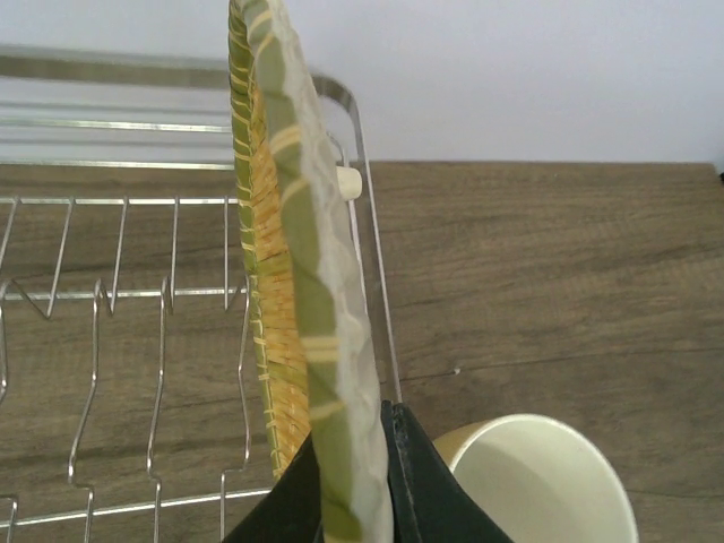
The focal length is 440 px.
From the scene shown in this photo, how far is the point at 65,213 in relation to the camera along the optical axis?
0.926 feet

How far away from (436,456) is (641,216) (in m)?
0.39

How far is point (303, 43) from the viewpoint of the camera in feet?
0.77

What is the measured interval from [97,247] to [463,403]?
254 millimetres

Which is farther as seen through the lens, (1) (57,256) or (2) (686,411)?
(2) (686,411)

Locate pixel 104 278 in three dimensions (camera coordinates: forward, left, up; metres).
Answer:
(0.271, 0.158, -0.005)

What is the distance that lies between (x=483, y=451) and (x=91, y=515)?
20.8 centimetres

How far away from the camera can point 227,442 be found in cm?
24.9

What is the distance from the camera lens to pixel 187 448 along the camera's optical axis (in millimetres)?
244

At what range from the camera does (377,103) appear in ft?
0.94

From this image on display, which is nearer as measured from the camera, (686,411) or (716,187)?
(686,411)

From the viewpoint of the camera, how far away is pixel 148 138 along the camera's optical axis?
0.28 m

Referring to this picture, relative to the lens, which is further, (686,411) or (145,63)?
(686,411)

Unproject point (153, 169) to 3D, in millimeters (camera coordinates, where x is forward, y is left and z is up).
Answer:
(305, 144, 71)

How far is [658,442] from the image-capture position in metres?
0.30

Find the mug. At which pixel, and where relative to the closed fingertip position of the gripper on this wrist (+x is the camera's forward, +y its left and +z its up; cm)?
(532,481), offset (12.5, -8.5, -7.1)

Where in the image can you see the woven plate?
(283, 283)

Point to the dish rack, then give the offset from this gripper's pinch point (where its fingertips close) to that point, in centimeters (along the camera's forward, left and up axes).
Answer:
[170, 77], offset (11.6, 9.3, 12.8)

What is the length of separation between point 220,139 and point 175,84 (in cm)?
7.8

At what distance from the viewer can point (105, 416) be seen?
9.54 inches
